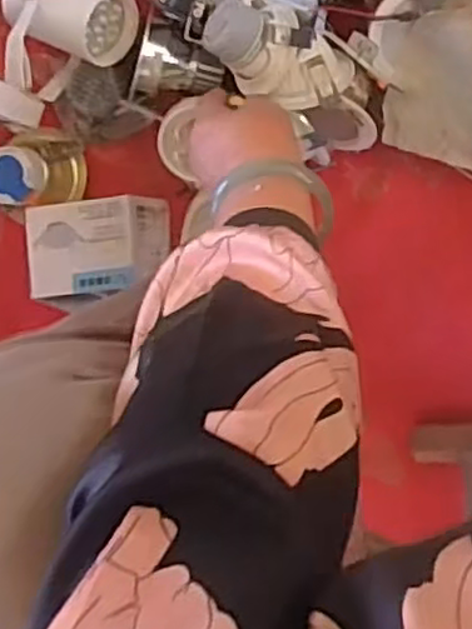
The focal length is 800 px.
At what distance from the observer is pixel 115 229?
0.731 metres

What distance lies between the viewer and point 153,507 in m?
0.293

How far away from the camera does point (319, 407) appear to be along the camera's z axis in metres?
0.352

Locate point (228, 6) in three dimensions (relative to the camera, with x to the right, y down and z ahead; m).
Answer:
(-0.008, -0.253, 0.635)

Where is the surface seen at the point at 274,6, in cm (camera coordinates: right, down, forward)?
(3.1, -25.8, 64.2)

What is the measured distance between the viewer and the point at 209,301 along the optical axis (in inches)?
15.13

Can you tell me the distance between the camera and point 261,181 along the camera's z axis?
1.532 ft

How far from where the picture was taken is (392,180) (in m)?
0.752

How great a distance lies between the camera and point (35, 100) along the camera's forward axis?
0.761m

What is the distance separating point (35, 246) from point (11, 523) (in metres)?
0.426

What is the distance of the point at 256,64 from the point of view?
0.640 m

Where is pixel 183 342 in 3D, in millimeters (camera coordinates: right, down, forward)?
(-21, 10, 369)

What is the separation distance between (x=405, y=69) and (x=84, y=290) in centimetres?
34.3

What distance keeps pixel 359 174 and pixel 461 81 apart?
13.8 cm

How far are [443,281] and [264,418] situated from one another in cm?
46.1

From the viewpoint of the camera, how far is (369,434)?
0.786 metres
